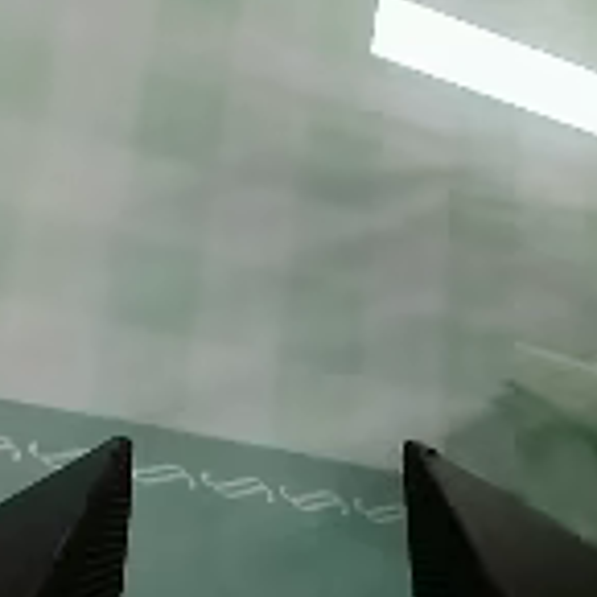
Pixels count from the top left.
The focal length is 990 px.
how far the point at (393,26) from the point at (187,179)
(A) 143 mm
(B) 66 mm
A

distance from camera to the point at (393,26)?
(A) 496 mm
(B) 272 mm
A

How far into the scene is the point at (125,290), counting from the camera?
(A) 405 mm
(B) 599 mm
A

How far off is the point at (516,92) from the point at (393,590)?
(A) 143 mm
(B) 261 mm
(C) 79 mm
(D) 43 mm
B

